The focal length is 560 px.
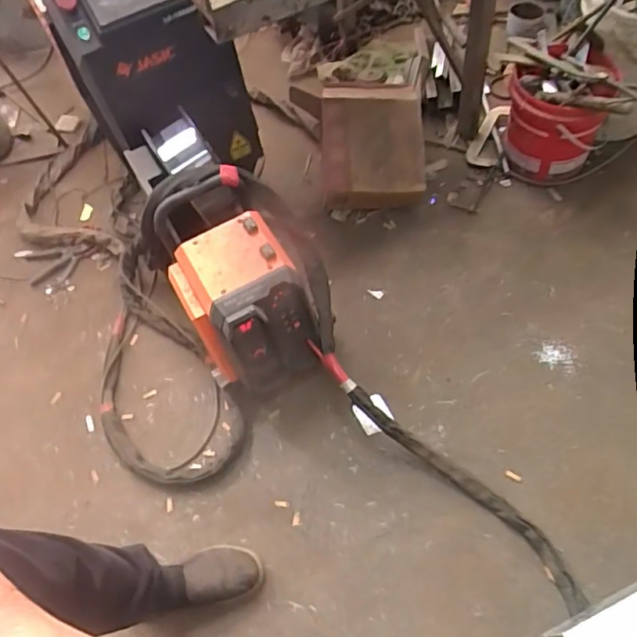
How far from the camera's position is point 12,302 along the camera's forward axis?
166.5cm

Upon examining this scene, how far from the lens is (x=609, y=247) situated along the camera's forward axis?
5.154ft

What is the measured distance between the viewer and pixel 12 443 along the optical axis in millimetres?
1432

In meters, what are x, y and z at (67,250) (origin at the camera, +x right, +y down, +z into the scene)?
(-0.772, -0.210, 1.734)

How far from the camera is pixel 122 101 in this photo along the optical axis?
135.9cm

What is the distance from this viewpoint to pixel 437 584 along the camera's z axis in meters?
1.098

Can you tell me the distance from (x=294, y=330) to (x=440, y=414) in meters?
0.409

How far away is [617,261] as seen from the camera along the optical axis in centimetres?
153.3

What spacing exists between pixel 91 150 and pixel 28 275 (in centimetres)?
60.8

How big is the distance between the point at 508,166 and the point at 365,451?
104.4 centimetres

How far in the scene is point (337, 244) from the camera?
5.508 feet

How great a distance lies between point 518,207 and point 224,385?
1.032 metres

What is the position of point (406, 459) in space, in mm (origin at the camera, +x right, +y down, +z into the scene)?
(200, 321, 1251)

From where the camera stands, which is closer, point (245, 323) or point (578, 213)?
point (245, 323)

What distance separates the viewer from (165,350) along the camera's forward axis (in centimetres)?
153.4

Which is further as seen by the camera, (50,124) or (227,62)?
(50,124)

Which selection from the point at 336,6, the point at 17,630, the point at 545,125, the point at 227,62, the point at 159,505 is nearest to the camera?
the point at 17,630

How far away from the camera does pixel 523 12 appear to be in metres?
2.231

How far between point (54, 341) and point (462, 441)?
112.6 centimetres

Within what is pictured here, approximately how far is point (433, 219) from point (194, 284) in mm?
842

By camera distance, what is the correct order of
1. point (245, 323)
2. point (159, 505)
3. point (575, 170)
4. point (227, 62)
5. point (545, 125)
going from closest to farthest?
point (245, 323) → point (159, 505) → point (227, 62) → point (545, 125) → point (575, 170)

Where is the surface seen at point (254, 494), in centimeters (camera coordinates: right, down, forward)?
(-14.3, 39.6, 124.5)

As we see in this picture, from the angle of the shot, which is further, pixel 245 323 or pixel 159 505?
pixel 159 505
